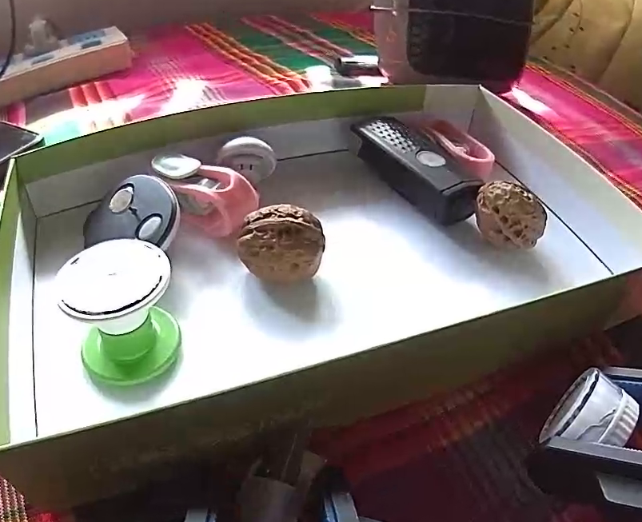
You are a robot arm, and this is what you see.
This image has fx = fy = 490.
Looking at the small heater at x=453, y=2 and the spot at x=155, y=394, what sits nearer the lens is the spot at x=155, y=394.
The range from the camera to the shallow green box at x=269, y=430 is 11.5 centimeters.
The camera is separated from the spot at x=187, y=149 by 21.5 centimeters.
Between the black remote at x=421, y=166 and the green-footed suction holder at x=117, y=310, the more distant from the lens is the black remote.
